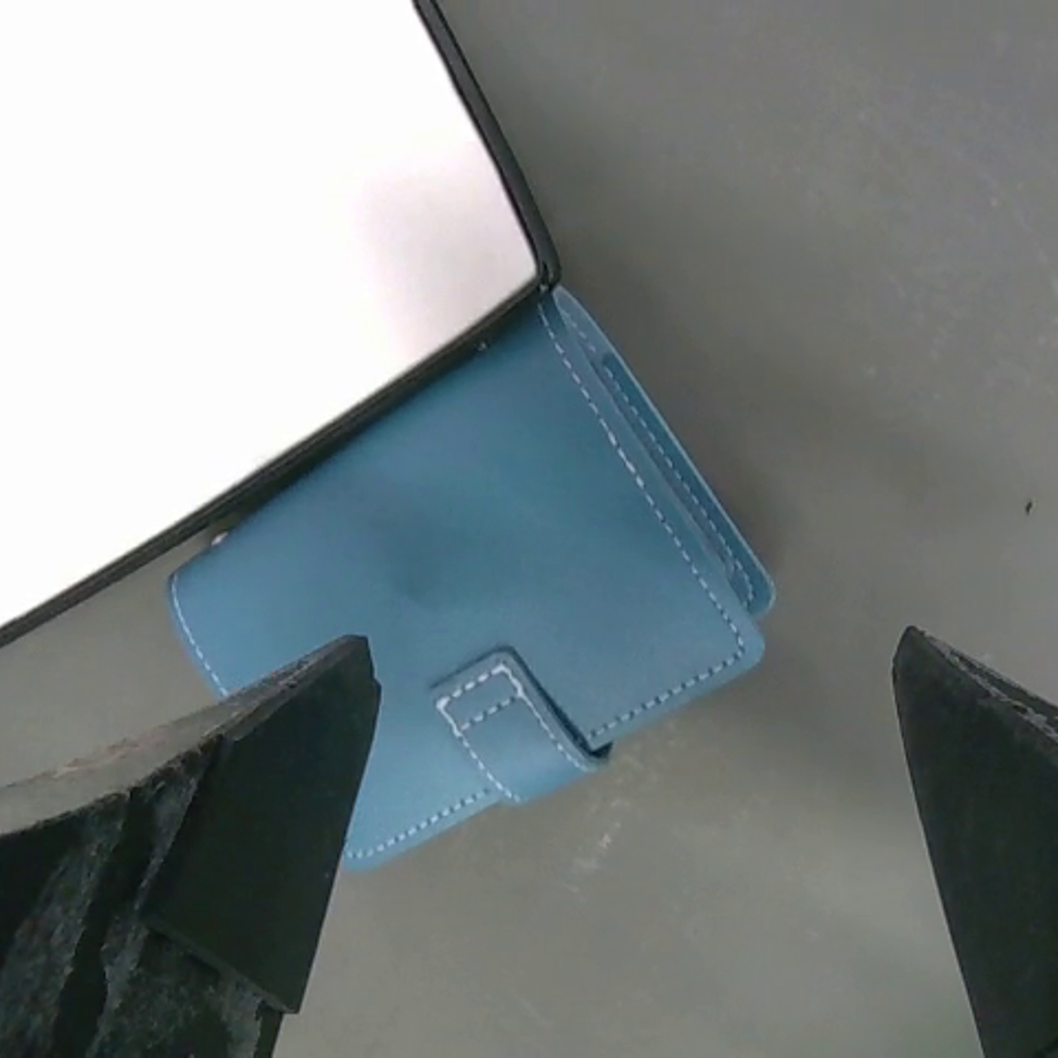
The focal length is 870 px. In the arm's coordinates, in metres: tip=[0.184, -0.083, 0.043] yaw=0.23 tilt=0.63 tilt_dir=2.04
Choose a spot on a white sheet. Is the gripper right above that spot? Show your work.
White sheet: at (173, 267)
Going straight down, the gripper lands at: (647, 631)
Error right in the image ≈ -0.093 m
Error up in the image ≈ 0.065 m
Image right, in the arm's axes = (cos(yaw), sin(yaw)) = (cos(0.23), sin(0.23)) = (0.974, 0.228)
Image up, in the arm's axes = (-sin(yaw), cos(yaw)) = (-0.228, 0.974)
Move = error right · image right + error up · image up = -0.093 · (0.974, 0.228) + 0.065 · (-0.228, 0.974) = (-0.105, 0.042) m
Target = tip + move = (0.184, -0.083) + (-0.105, 0.042) = (0.079, -0.041) m
Length of the move = √((-0.105)² + 0.042²) = 0.113 m
Lined up (within 0.02 m)? 0.113 ≥ 0.02, so no
